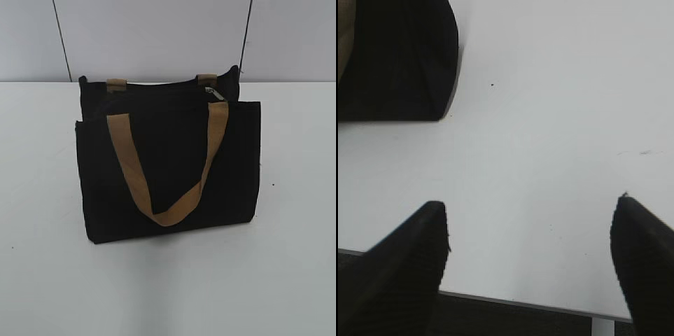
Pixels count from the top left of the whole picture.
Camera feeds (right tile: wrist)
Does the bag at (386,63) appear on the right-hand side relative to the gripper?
no
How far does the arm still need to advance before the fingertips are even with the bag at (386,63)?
approx. 27.7 cm
